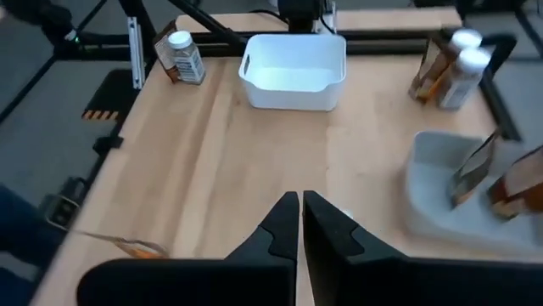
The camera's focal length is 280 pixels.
Quick one: pixel (303, 29) nearer the lens than pixel (313, 217)?
A: Yes B: No
B
Farther one, pixel (202, 157) or pixel (75, 82)?
A: pixel (75, 82) B: pixel (202, 157)
A
What's the depth to pixel (8, 212)?
A: 17.0 in B: 29.8 in C: 9.7 in
B
How far is pixel (344, 247) from where the picture was taken?
A: 5.4 in B: 2.5 in C: 11.6 in
B
How far back from the lens is pixel (338, 229)?
A: 5.8 in B: 2.8 in
B
Can you estimate how far pixel (344, 247) is from pixel (202, 157)?
A: 18.4 in B: 33.4 in C: 10.1 in D: 60.6 in
A
